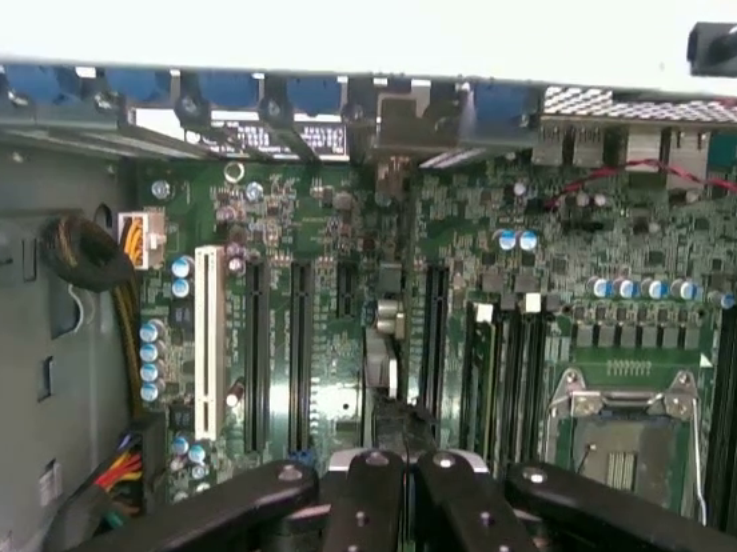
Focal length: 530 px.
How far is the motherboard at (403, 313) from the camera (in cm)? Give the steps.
Physical span ≈ 27.7 cm
Endpoints: (142, 304), (730, 326)
Apparent span = √((730 - 142)² + (326 - 304)²) = 588 px
Depth = focal length × physical span / apparent span = 530 × 27.7 / 588 = 25.0 cm
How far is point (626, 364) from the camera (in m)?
0.250
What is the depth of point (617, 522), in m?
0.087
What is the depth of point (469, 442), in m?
0.249
